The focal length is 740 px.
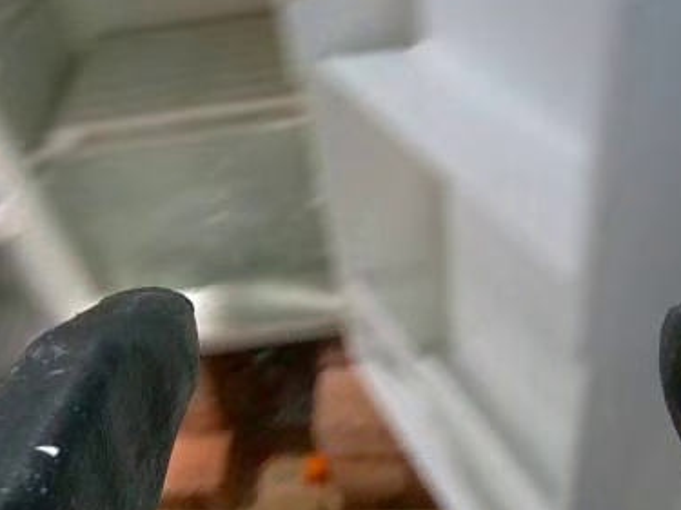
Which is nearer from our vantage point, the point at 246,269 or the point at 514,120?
the point at 514,120

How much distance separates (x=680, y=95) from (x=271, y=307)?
0.68 m

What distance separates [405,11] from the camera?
513 millimetres

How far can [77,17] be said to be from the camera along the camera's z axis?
92.9 cm

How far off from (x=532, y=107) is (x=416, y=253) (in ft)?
0.82

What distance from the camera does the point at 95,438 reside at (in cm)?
6.8

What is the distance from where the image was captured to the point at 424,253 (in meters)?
0.65

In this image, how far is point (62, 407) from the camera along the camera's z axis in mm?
66

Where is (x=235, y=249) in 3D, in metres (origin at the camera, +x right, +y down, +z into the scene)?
(-0.127, -0.006, 0.892)

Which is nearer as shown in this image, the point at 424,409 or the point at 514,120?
the point at 514,120

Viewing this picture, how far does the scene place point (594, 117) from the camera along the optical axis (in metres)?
0.24

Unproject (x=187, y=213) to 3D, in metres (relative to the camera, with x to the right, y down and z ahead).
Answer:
(-0.176, -0.048, 0.860)

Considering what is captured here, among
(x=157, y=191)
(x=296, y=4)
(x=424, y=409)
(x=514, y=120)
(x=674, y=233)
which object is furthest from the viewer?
(x=157, y=191)

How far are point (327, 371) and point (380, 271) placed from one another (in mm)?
249

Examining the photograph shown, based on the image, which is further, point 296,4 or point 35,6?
point 35,6

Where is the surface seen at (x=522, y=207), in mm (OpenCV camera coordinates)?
(93, -24, 368)

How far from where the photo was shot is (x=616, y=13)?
0.718 feet

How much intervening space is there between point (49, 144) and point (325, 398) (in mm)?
408

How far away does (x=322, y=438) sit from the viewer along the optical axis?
820 millimetres

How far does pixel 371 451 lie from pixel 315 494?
0.15 metres

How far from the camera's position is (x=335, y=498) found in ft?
3.00

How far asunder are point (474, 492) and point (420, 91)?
0.32 m

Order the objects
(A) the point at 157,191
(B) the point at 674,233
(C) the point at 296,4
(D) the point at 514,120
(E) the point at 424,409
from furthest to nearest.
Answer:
1. (A) the point at 157,191
2. (E) the point at 424,409
3. (C) the point at 296,4
4. (D) the point at 514,120
5. (B) the point at 674,233
